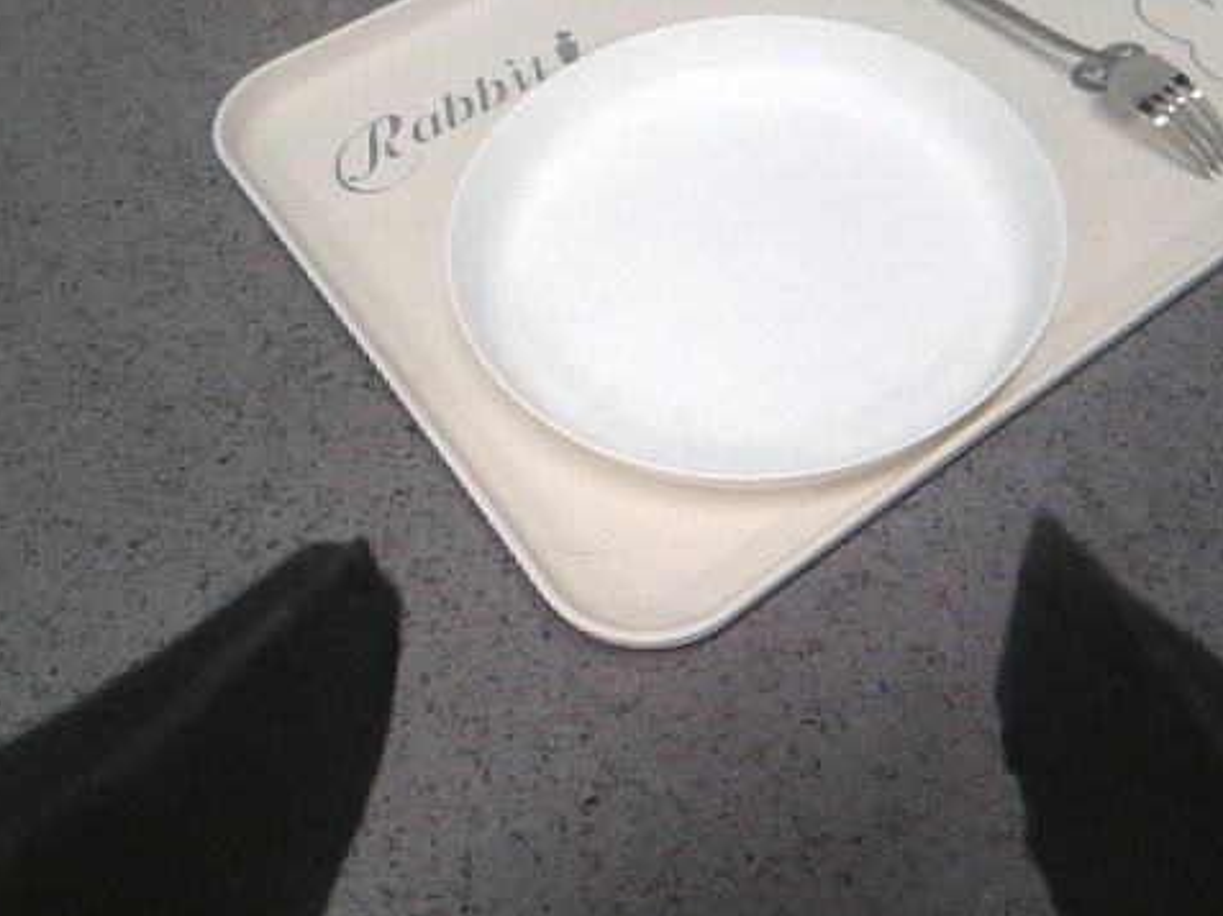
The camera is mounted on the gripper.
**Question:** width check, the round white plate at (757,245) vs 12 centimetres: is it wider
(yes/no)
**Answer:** yes

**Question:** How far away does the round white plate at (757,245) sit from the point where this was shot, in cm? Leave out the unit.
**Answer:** 39.2

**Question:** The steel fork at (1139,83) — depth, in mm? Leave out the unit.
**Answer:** 420

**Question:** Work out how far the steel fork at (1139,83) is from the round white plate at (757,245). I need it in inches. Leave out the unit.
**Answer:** 5.6

